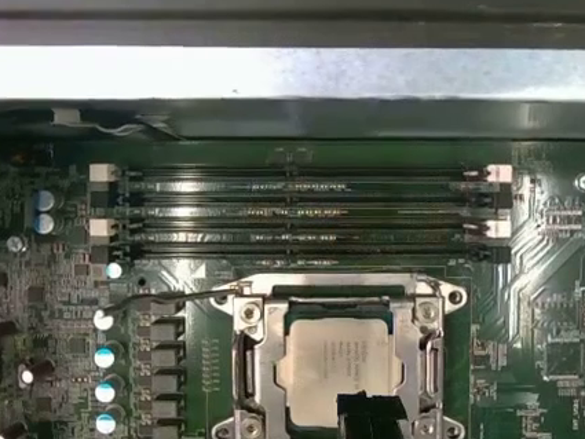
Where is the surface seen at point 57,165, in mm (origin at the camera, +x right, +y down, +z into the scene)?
(-95, -22, 227)

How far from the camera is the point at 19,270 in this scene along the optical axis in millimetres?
231

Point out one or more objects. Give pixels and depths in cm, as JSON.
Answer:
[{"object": "motherboard", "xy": [556, 273], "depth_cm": 21.5}, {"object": "cpu", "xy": [340, 355], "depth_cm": 21.5}]

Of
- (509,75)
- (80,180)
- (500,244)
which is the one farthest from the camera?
(80,180)

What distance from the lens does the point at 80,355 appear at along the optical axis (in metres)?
0.23

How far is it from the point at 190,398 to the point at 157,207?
0.261 ft

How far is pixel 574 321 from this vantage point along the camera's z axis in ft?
0.71

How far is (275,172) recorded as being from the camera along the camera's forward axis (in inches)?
8.65

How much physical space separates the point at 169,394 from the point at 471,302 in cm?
12.9

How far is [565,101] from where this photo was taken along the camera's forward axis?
0.221 ft

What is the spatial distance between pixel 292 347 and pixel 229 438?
0.158 ft

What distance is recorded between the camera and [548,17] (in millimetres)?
66

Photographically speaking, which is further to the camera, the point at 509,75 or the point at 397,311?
the point at 397,311

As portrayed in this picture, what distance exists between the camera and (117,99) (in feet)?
0.24

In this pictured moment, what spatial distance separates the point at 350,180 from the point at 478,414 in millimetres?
111

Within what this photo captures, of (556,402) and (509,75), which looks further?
(556,402)

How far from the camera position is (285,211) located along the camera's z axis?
220 mm

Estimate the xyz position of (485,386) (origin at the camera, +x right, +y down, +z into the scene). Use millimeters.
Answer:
(80, 69, 220)
